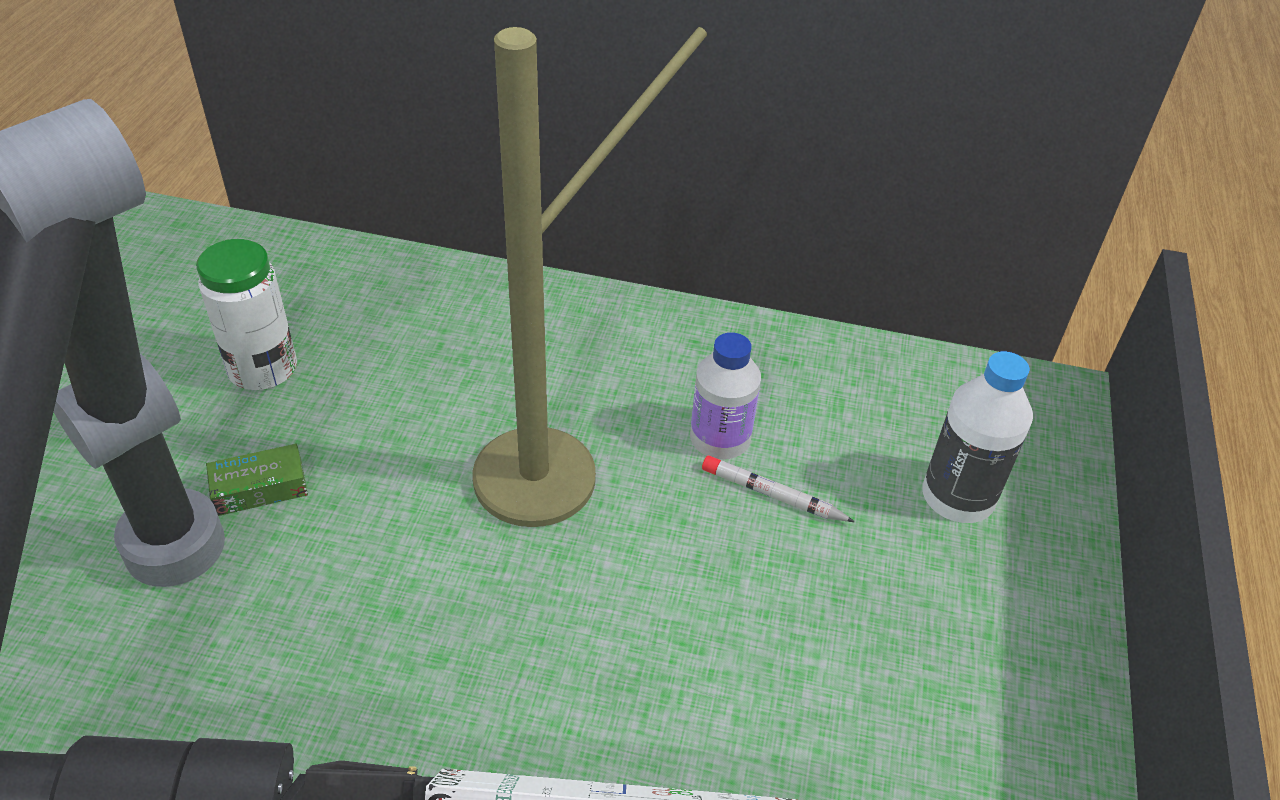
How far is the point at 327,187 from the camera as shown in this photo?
4.864ft

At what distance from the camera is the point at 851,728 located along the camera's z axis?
31.38 inches

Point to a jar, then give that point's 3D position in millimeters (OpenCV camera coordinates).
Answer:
(246, 313), at (-324, -71, 930)

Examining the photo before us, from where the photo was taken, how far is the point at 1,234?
1.767ft

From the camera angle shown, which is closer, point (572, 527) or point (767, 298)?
point (572, 527)

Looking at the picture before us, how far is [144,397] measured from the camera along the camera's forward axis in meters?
0.745

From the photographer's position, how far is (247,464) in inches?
35.81

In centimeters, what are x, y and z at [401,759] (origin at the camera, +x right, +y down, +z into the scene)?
(-16.2, 24.5, 76.8)

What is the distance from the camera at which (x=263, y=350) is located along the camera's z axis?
3.161 feet

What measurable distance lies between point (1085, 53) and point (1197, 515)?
555mm

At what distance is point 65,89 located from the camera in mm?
2878

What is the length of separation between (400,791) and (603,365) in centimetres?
48.7

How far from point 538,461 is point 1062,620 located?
1.395 ft

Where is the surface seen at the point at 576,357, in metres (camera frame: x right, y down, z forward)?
(-0.059, -0.039, 1.044)

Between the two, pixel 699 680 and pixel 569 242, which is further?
pixel 569 242

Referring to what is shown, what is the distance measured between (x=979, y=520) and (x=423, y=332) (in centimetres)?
52.6

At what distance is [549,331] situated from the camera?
1067 millimetres

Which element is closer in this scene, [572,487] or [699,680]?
[699,680]
